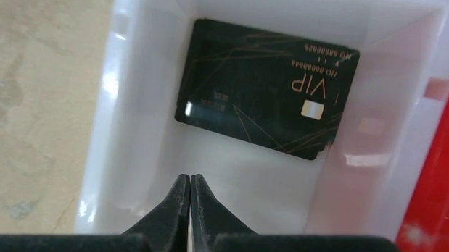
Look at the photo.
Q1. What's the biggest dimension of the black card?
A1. Roughly 9.3cm.

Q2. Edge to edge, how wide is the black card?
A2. I'd put it at 6.3cm.

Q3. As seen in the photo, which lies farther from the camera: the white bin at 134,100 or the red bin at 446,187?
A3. The white bin is farther.

